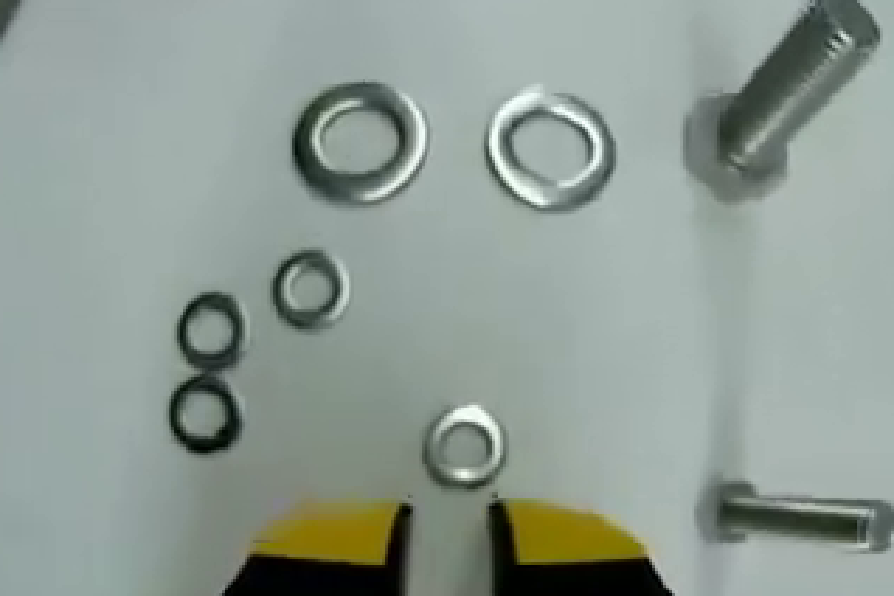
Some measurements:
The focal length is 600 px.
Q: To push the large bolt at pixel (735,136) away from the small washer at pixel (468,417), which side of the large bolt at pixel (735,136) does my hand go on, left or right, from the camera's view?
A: left
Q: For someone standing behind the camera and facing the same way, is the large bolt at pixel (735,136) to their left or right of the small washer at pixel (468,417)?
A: right
